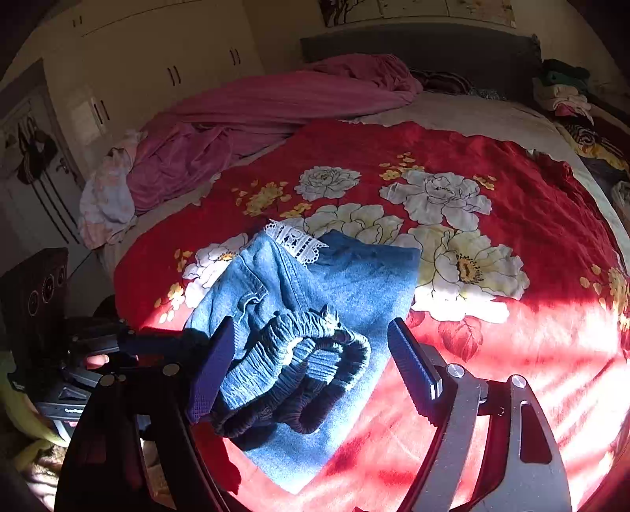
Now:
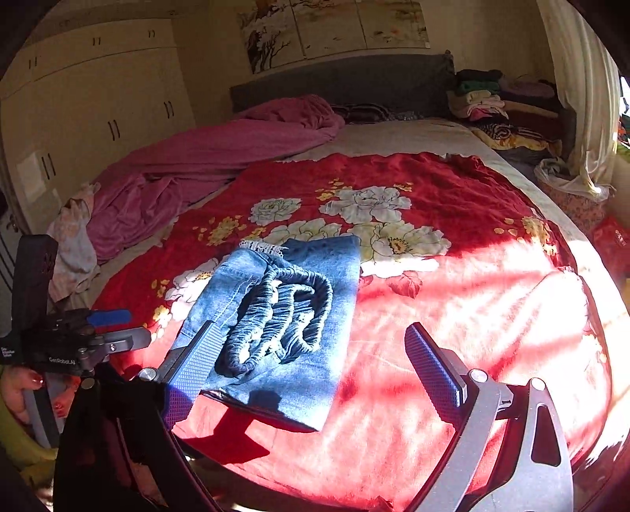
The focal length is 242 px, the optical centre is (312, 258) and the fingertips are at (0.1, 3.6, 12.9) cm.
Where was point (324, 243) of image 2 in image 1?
[374, 252]
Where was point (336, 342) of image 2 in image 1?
[349, 404]
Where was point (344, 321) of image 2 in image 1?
[369, 379]
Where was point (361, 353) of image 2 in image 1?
[376, 421]
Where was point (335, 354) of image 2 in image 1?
[343, 419]
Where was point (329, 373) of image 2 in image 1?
[327, 441]
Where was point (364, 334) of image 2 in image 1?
[388, 396]
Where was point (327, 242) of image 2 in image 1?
[378, 252]
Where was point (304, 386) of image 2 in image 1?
[294, 447]
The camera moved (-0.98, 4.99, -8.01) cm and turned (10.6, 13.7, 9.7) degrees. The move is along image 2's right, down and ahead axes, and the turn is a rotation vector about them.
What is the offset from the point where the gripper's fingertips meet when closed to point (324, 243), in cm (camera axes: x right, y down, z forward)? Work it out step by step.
Same point in image 1: (374, 252)
Lens distortion: small
Without the rotation = (374, 252) rotated by (-10.6, -13.7, -9.7) degrees = (317, 291)
Parallax in y = 291 - 243 = 48 px
Pixels from centre = 291 - 258 = 33 px
Depth = (focal length * move down - pixels from centre * move ahead) / parallax = (242 * 4.99 - 33 * (-8.01)) / 48 = (1207.58 - (-264.33)) / 48 = 1471.91 / 48 = 30.7 cm
Right of the camera = (x - centre x) * depth / focal length = (324 - 312) * 30.7 / 242 = 1.5 cm
Down from the camera = (y - centre y) * depth / focal length = (243 - 258) * 30.7 / 242 = -1.9 cm
From the fingertips = (right, down, depth) - fingertips = (1.5, -1.9, 30.7) - (0.1, 3.6, 12.9) = (1.4, -5.5, 17.8) cm
Between the fingers? no
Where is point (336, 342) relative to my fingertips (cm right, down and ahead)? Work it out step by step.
Same point in image 1: (349, 404)
Lens distortion: too large to triangulate
Depth by eye ~ 21.4 cm
Right of the camera ~ 2.2 cm
Down from the camera ~ 7.8 cm
From the fingertips = (right, down, depth) - fingertips = (2.2, 7.8, 21.4) - (0.1, 3.6, 12.9) = (2.1, 4.2, 8.5) cm
Between the fingers? no
